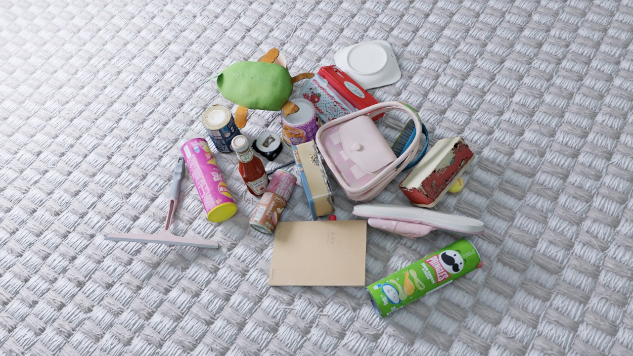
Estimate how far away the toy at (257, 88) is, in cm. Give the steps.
Edge pixels: (234, 103), (312, 72)
True size across the line of sight ≈ 19.7 cm
Size in pixels = √((312 - 234)² + (103 - 72)²) = 84 px
Focal length ≈ 450 px
Distance = focal length × true size / size in pixels = 450 × 19.7 / 84 = 105.5 cm
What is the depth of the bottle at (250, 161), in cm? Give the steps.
Edge pixels: (236, 136), (262, 194)
True size across the line of sight ≈ 14.3 cm
Size in pixels = √((262 - 236)² + (194 - 136)²) = 64 px
Distance = focal length × true size / size in pixels = 450 × 14.3 / 64 = 100.5 cm
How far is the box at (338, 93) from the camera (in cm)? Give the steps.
Edge pixels: (320, 67), (362, 109)
True size across the line of sight ≈ 15.0 cm
Size in pixels = √((362 - 320)² + (109 - 67)²) = 59 px
Distance = focal length × true size / size in pixels = 450 × 15.0 / 59 = 114.4 cm
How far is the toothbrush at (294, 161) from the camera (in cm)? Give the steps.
Edge pixels: (267, 174), (318, 149)
True size across the line of sight ≈ 14.0 cm
Size in pixels = √((318 - 267)² + (174 - 149)²) = 57 px
Distance = focal length × true size / size in pixels = 450 × 14.0 / 57 = 110.5 cm
